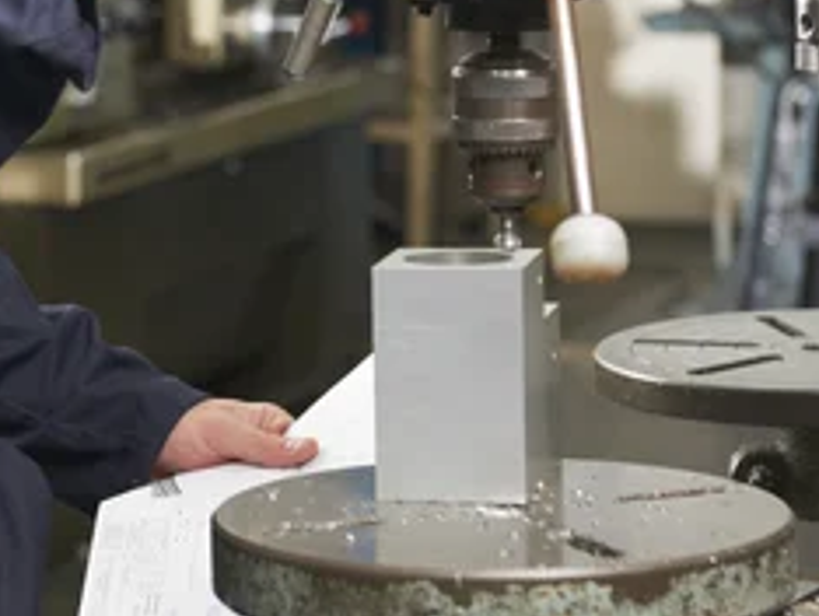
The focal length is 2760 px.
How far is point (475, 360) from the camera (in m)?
1.027
